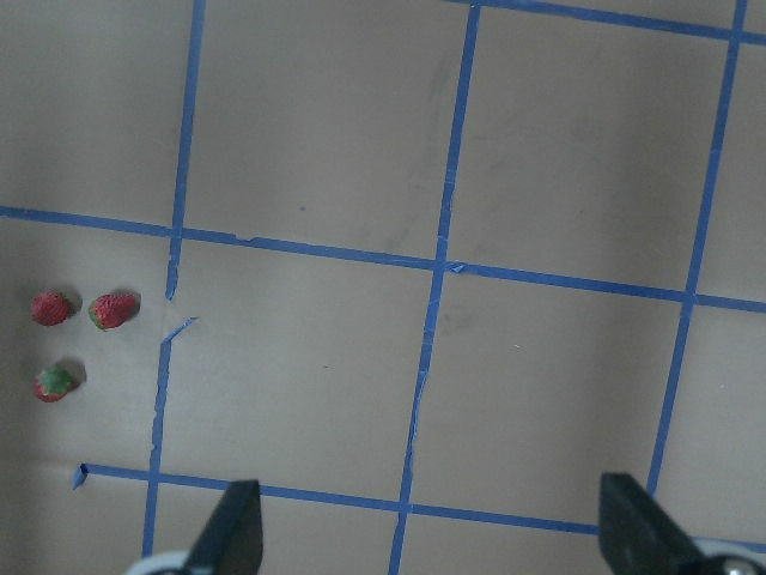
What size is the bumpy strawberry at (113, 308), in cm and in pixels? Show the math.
True size ≈ 4.0 cm
Opposite edges: (93, 319), (135, 298)
Size in the image = √((135 − 93)² + (319 − 298)²) = 47 px
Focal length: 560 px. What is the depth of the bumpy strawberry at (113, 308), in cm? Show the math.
Distance from the camera = focal length × true size ÷ size in the image = 560 × 4.0 ÷ 47 = 47.7 cm
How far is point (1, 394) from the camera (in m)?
0.528
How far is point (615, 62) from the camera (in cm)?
49.4
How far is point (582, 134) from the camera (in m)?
0.501
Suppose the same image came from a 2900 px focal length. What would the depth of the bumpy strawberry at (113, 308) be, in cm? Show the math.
Distance from the camera = focal length × true size ÷ size in the image = 2900 × 4.0 ÷ 47 = 246.8 cm
